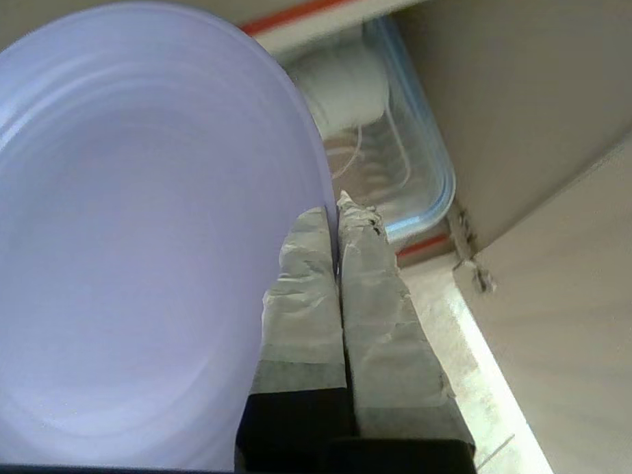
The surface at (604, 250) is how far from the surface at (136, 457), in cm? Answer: About 26 centimetres.
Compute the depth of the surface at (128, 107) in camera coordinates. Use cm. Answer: About 18 centimetres.
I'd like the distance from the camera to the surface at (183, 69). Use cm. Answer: About 17 centimetres.
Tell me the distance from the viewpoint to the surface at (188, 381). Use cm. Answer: About 16 centimetres.
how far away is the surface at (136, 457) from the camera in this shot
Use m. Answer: About 0.15 metres.
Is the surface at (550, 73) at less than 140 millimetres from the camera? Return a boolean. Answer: False
